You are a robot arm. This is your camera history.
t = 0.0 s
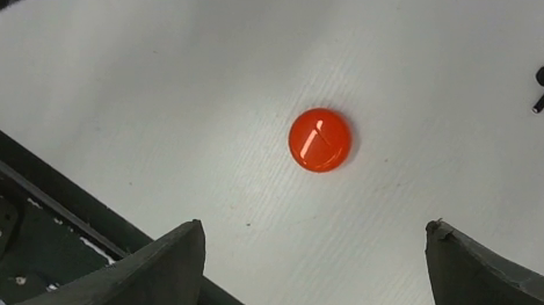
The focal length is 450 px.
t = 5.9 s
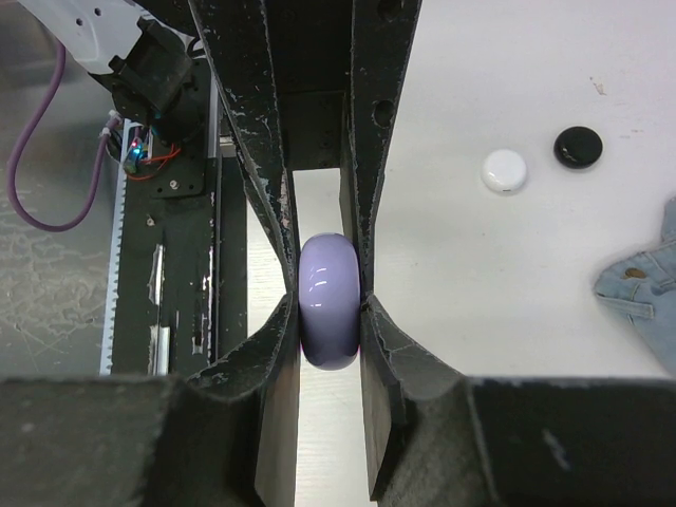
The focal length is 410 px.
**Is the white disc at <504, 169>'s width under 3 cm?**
No.

